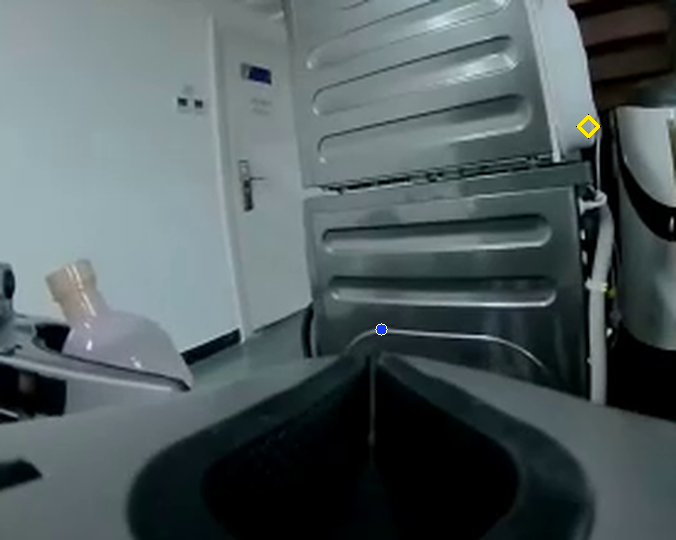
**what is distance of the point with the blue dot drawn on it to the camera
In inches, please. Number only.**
27.6

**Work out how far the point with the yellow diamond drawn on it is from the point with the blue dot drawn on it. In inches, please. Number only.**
19.5

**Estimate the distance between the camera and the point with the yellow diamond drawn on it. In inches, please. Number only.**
18.4

